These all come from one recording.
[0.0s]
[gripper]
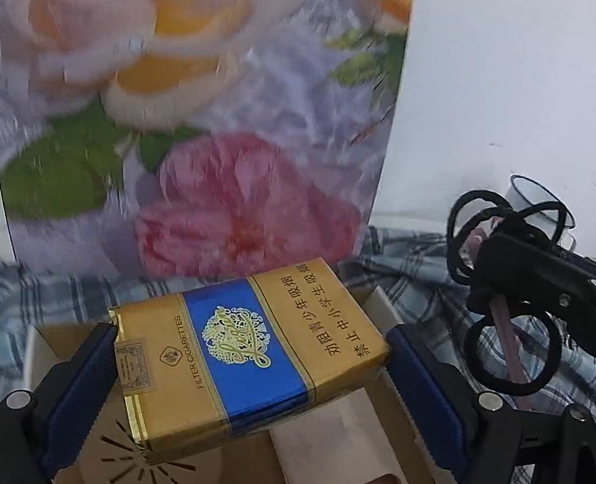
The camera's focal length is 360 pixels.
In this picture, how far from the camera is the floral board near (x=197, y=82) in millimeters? 197 mm
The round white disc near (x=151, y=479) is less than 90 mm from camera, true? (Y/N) N
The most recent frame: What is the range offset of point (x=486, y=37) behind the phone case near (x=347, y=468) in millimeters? 109 mm
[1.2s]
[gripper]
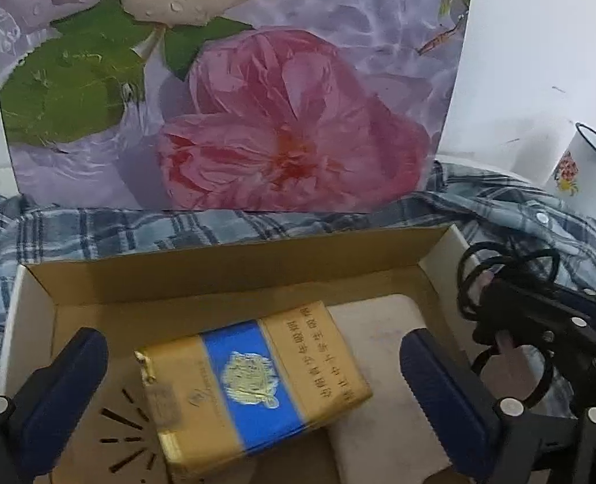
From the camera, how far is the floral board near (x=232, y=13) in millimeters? 153 mm
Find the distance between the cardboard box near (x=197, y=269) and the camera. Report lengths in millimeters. 163 mm
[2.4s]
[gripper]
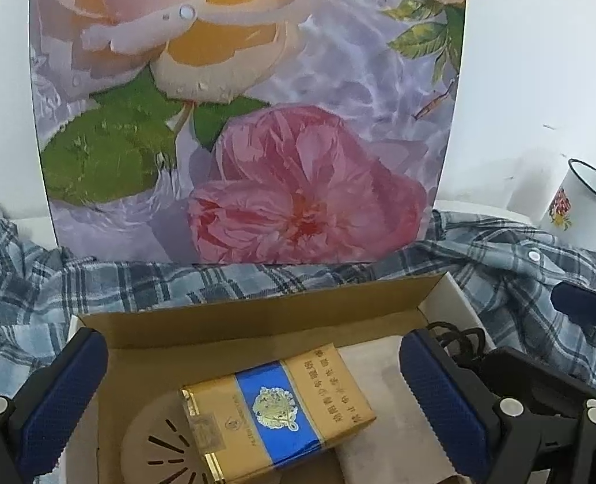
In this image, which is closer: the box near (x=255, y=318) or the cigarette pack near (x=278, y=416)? the cigarette pack
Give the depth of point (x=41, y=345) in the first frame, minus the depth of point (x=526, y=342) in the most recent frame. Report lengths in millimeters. -74 mm
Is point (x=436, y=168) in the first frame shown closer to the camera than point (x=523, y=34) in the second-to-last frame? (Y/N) N
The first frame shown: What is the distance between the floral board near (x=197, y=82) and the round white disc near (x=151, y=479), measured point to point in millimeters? 230 mm
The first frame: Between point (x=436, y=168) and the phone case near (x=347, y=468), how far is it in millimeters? 329 mm
